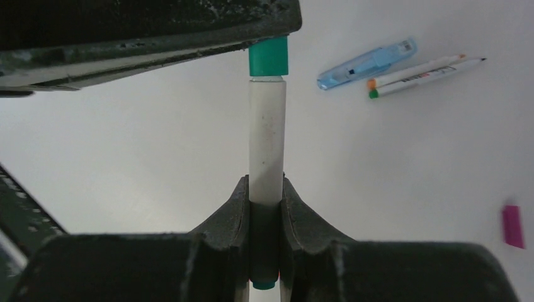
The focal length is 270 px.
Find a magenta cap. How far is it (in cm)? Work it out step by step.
Location: (513, 225)
Edges: (509, 205), (514, 246)
Apparent size = √((514 - 509)² + (246 - 205)²) = 41 px
Physical size ≈ 3.9 cm
Depth = focal length · physical size / apparent size = 270 · 3.9 / 41 = 25.7 cm
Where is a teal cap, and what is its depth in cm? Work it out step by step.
Location: (267, 56)
Edges: (248, 57), (287, 56)
Apparent size = √((287 - 248)² + (57 - 56)²) = 39 px
Physical size ≈ 1.4 cm
Depth = focal length · physical size / apparent size = 270 · 1.4 / 39 = 9.7 cm
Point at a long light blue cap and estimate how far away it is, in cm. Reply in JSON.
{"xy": [365, 63], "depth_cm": 31.0}
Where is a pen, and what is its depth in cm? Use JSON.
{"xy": [267, 135], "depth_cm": 10.2}
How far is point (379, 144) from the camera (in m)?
0.30
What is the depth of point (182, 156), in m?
0.32
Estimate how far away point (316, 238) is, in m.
0.07
